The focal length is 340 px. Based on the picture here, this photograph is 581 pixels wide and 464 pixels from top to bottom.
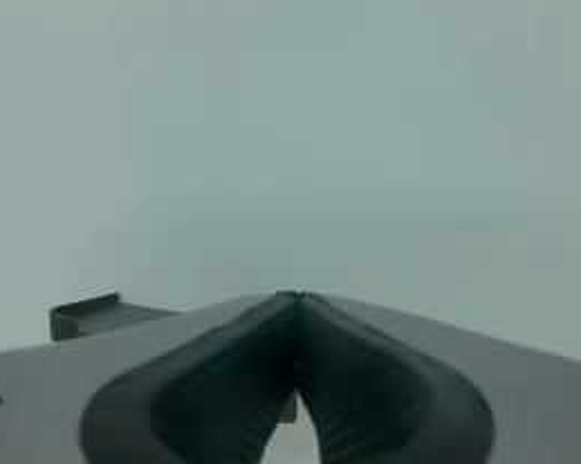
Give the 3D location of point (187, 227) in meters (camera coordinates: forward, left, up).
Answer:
(0.309, 0.093, 0.002)

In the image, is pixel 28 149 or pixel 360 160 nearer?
pixel 360 160

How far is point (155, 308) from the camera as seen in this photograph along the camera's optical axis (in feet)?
1.03

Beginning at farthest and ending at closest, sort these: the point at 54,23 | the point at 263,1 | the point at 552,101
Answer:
the point at 54,23
the point at 263,1
the point at 552,101

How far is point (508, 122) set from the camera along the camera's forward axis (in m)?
0.26

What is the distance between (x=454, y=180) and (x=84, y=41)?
44.2 centimetres

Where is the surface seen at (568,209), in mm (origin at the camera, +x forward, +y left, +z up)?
(254, -245, 4)

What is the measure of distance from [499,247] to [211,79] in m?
0.31

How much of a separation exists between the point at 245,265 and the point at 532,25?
0.37 meters

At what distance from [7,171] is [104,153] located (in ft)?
0.50

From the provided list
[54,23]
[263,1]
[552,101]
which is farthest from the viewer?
[54,23]

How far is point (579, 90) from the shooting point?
24.8cm

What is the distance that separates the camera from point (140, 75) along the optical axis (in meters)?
0.32

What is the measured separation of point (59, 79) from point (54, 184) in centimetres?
13.1

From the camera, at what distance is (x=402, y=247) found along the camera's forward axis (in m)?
0.28

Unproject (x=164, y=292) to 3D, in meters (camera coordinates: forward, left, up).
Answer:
(0.312, 0.113, -0.058)

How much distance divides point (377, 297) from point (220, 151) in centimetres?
18.7

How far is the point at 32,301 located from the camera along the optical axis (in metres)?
0.34

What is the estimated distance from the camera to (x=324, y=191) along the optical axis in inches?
11.40

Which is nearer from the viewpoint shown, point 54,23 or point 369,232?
point 369,232

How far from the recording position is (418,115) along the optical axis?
0.904 ft

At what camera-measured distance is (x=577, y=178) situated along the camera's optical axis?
0.25m

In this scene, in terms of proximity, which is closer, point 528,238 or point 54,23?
point 528,238
